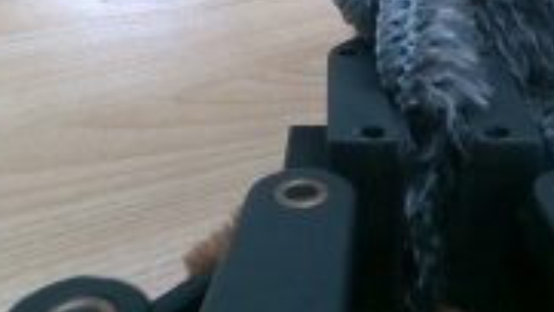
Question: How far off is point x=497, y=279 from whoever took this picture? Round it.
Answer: 9 centimetres

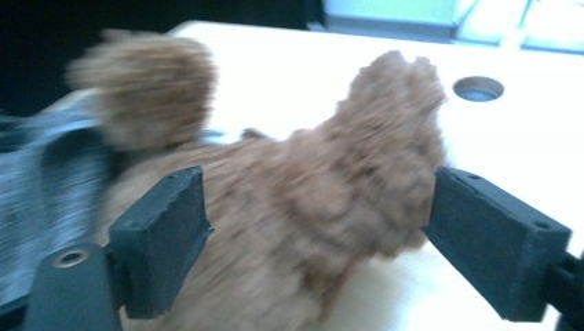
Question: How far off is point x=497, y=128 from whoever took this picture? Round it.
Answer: 27 centimetres

